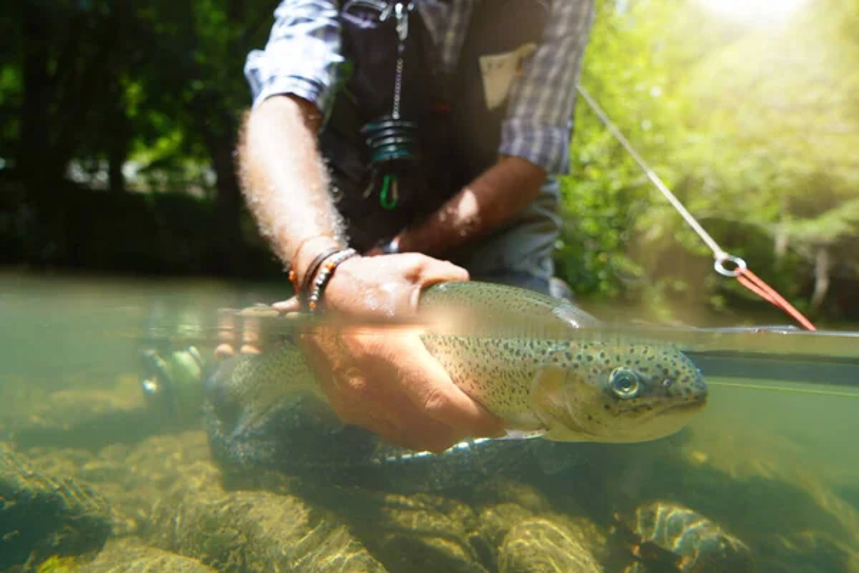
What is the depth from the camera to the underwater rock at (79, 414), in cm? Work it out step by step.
Edges: (0, 418), (155, 411)
Real size across the line of sight ≈ 12.9 cm
Size in the image = √((155 - 0)² + (418 - 411)²) = 155 px
Focal length ≈ 590 px
Depth = focal length × real size / size in the image = 590 × 12.9 / 155 = 49.1 cm
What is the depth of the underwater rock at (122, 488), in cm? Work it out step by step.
Edges: (28, 456), (206, 438)
Real size across the line of sight ≈ 13.0 cm
Size in the image = √((206 - 28)² + (456 - 438)²) = 179 px
Depth = focal length × real size / size in the image = 590 × 13.0 / 179 = 42.8 cm
